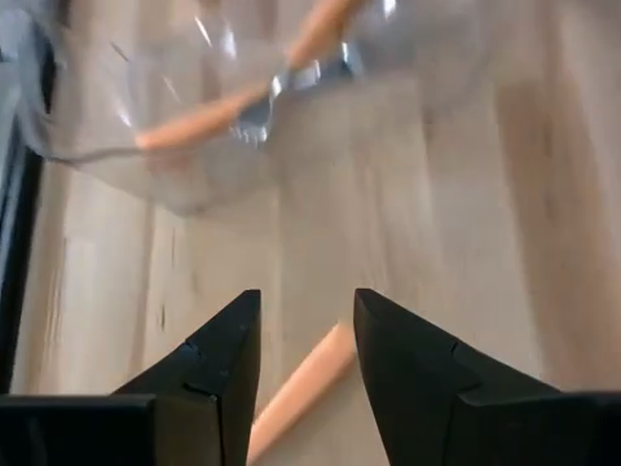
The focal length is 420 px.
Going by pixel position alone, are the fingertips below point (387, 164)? yes
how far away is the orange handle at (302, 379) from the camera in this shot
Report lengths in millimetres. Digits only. 233
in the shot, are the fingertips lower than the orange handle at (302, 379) no
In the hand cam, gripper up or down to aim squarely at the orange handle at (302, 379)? down
